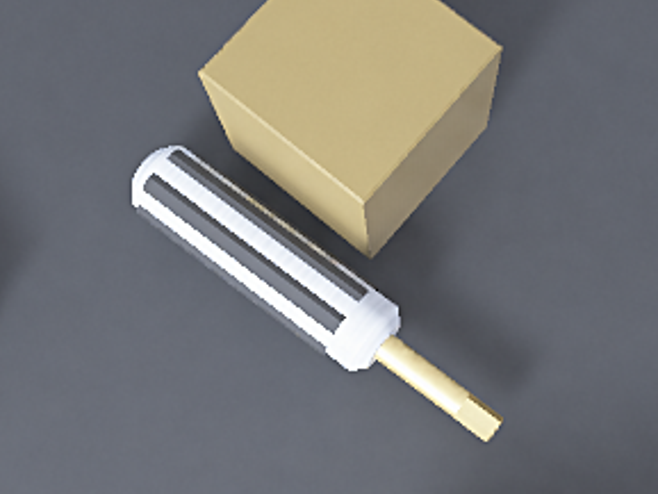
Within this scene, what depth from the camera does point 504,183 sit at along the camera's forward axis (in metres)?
0.266

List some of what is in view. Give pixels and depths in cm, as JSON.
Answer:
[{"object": "screwdriver", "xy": [290, 276], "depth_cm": 24.3}, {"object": "block", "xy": [354, 89], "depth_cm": 22.4}]

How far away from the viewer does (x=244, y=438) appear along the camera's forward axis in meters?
0.253

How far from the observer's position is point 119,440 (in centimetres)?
25.6

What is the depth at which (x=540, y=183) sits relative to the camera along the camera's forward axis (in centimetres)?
26.5

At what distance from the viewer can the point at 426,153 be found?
0.768 feet
